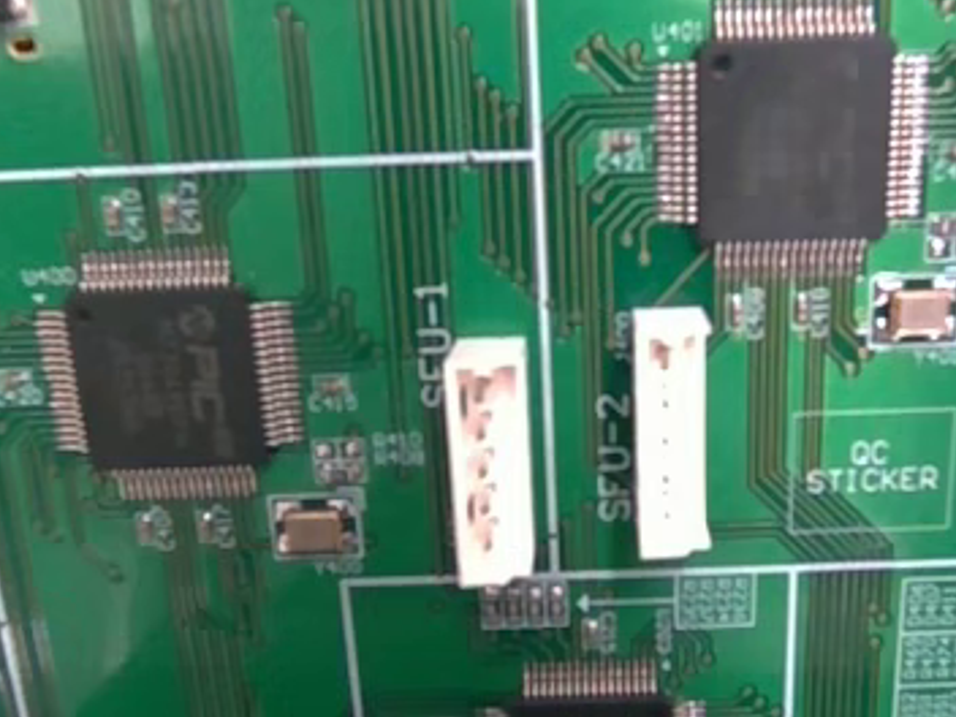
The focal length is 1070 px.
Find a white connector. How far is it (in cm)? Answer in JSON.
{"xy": [672, 351], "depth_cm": 5.4}
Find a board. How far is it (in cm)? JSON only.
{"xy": [351, 71], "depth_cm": 5.4}
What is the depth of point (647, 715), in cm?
6.4
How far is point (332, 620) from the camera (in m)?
0.06
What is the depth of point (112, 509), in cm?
6.1
